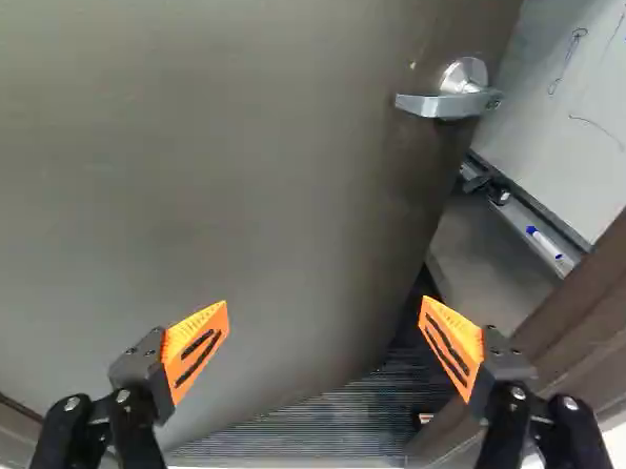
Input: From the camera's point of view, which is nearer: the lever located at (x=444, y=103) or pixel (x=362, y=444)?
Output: In the comparison between the lever located at (x=444, y=103) and pixel (x=362, y=444), the closer to the camera is the lever located at (x=444, y=103).
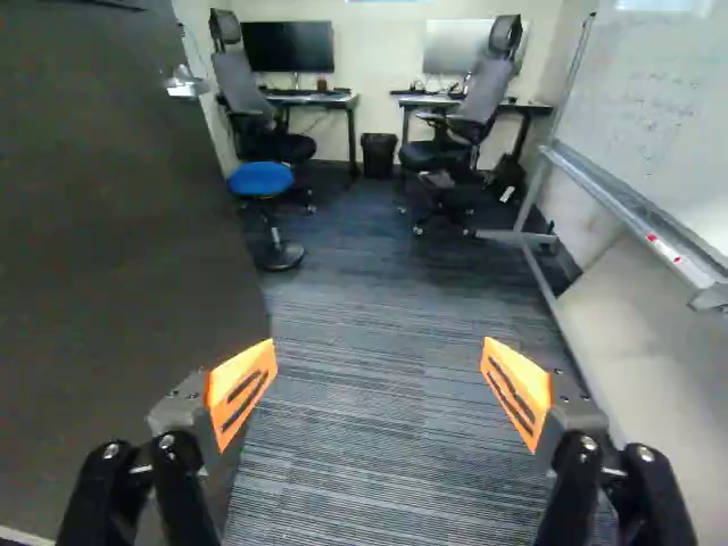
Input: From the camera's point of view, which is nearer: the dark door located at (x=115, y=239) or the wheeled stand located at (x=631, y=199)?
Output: In the comparison between the dark door located at (x=115, y=239) and the wheeled stand located at (x=631, y=199), the closer to the camera is the dark door.
